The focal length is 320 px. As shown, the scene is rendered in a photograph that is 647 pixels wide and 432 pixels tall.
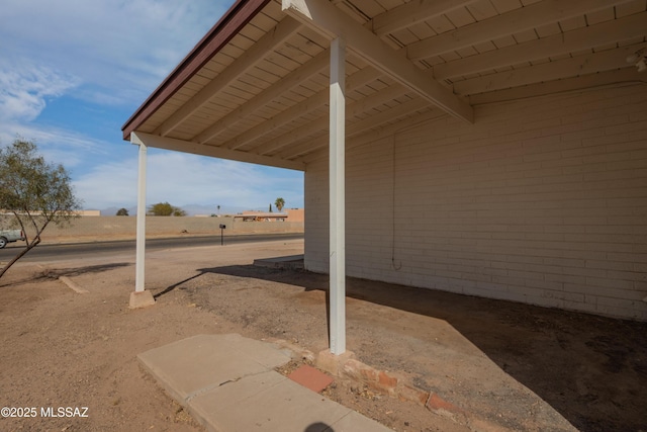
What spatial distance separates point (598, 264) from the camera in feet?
15.0

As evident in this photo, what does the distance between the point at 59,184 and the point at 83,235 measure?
22661 millimetres

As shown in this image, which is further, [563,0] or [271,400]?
[563,0]

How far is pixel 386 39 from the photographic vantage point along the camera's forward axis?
12.8 feet

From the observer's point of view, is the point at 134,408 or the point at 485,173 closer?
the point at 134,408

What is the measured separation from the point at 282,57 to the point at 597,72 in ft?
14.4

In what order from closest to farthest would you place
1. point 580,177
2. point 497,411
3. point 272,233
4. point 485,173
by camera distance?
point 497,411 → point 580,177 → point 485,173 → point 272,233

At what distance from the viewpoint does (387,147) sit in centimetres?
716

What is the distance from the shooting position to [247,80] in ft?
15.2

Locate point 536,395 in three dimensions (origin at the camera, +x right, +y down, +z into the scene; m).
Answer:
(1.72, 1.45, 2.57)

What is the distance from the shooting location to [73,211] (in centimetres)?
792

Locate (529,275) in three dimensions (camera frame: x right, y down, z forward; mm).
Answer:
(3365, 975, 5191)

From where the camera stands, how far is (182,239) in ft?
85.7

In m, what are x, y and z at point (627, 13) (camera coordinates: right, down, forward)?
(3.26, -2.17, 3.41)

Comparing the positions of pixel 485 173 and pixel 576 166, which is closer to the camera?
pixel 576 166

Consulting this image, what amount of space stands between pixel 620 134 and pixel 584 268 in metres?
1.96

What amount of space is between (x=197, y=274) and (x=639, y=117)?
367 inches

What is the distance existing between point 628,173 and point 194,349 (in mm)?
6041

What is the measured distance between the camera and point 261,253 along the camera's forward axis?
14.2 metres

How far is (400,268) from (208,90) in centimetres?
503

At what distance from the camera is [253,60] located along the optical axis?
3934mm

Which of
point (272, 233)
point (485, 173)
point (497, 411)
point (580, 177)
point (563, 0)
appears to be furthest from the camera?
point (272, 233)

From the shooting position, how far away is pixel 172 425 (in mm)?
2359
